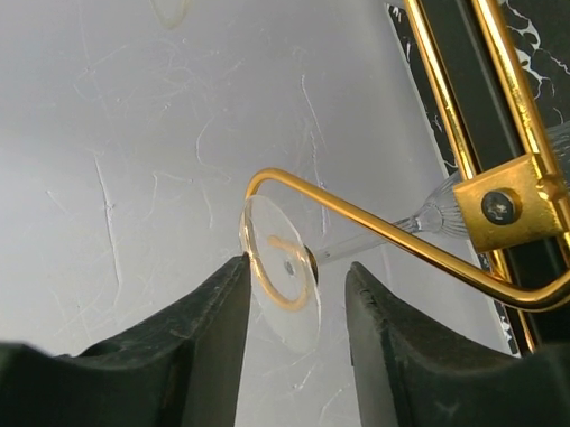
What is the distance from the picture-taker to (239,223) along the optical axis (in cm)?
38.9

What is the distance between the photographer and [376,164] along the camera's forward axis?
460 mm

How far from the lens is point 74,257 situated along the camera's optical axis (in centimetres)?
33.4

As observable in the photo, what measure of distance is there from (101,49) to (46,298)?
8.05 inches

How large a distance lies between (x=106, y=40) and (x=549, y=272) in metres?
0.39

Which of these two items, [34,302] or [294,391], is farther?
[294,391]

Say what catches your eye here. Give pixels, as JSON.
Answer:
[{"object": "wine glass rack", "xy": [400, 234]}]

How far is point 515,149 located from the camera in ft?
0.27

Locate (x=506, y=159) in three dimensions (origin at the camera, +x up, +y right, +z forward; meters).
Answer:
(0.010, 0.043, 0.083)

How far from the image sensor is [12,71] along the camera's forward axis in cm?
33.9

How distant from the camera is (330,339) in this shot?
404 millimetres

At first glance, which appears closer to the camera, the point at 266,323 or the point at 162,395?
the point at 162,395

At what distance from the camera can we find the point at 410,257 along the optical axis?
17.90 inches

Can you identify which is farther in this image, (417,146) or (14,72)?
(417,146)

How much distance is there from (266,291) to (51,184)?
0.24 m

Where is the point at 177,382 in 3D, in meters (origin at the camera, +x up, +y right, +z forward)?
(-0.025, -0.016, 0.065)

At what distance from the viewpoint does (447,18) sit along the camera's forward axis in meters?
0.09

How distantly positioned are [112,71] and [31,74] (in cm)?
5.9
